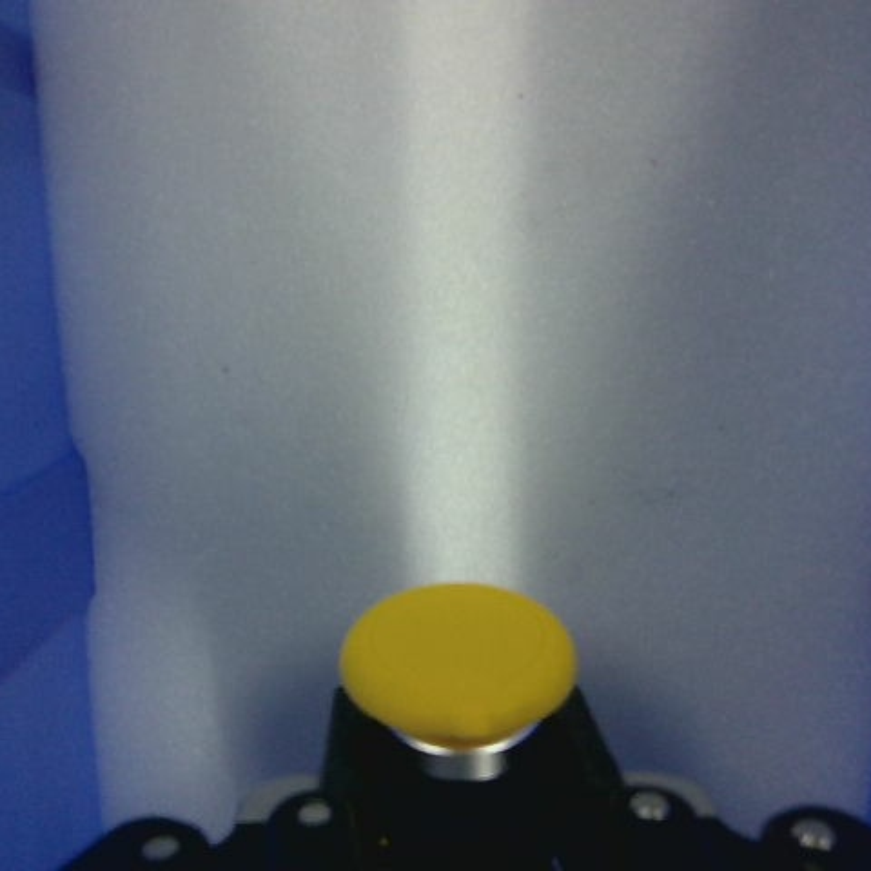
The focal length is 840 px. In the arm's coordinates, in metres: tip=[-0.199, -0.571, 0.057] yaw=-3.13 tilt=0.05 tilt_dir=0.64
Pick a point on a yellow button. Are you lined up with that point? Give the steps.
Yellow button: at (461, 661)
Where the gripper would land: (457, 739)
Error right in the picture ≈ 0.001 m
Error up in the picture ≈ 0.021 m
Picture right, in the arm's axes = (cos(yaw), sin(yaw)) = (cos(-3.13), sin(-3.13)) = (-1.000, -0.012)
Picture up, in the arm's axes = (-sin(yaw), cos(yaw)) = (0.012, -1.000)
Move = error right × picture right + error up × picture up = 0.001 × (-1.000, -0.012) + 0.021 × (0.012, -1.000) = (-0.001, -0.021) m
Goal = tip + move = (-0.199, -0.571) + (-0.001, -0.021) = (-0.200, -0.592) m
Length of the move = √((-0.001)² + (-0.021)²) = 0.021 m
Lined up (within 0.02 m)? 0.021 ≥ 0.02, so no
